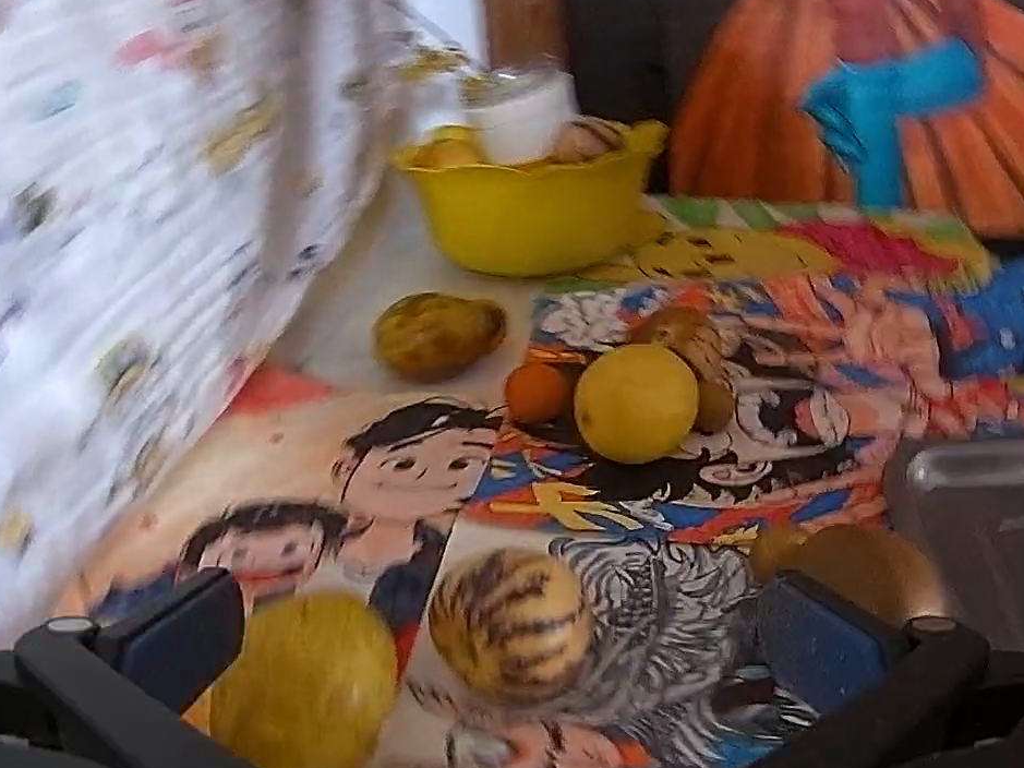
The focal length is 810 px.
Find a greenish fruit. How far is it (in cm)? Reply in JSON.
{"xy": [435, 333], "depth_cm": 45.8}
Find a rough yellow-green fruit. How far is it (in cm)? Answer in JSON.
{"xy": [304, 693], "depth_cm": 21.0}
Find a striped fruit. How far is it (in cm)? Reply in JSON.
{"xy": [512, 638], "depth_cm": 23.2}
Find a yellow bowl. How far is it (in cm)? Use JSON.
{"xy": [533, 213], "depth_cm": 56.7}
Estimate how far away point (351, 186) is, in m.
0.515
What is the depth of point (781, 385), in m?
0.441
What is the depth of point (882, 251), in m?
0.622
